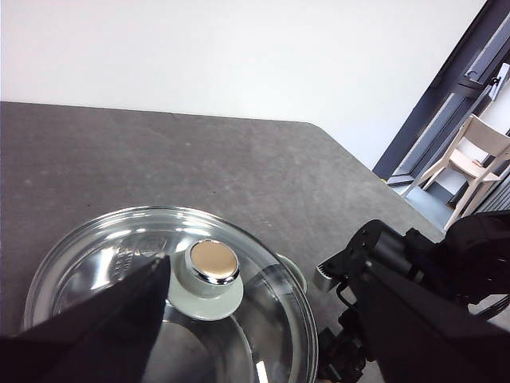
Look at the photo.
- Looking at the knob, how wide is it?
- 4.1 cm
- Need depth of the lid from the camera.
- 31.7 cm
- Quick one: depth of the knob?
- 28.0 cm
